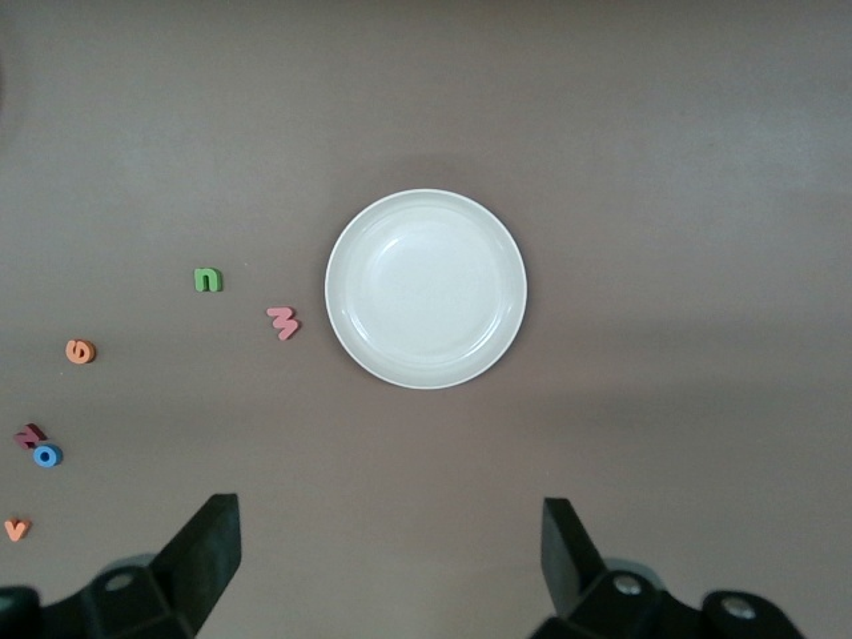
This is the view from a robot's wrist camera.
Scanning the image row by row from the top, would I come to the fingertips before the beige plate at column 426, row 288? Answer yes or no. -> no
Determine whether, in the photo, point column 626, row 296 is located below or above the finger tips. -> above
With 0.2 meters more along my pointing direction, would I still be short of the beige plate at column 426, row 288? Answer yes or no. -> yes
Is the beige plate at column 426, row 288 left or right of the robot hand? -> right
